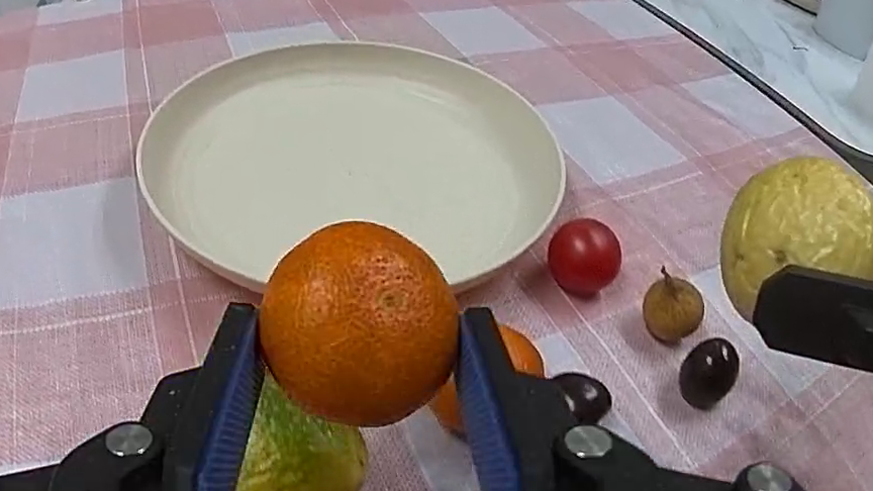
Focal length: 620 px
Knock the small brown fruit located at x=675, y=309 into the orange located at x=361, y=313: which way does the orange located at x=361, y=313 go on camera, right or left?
left

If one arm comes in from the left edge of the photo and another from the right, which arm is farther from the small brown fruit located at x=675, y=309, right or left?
left

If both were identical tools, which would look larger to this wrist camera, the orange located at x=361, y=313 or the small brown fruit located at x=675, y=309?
the orange

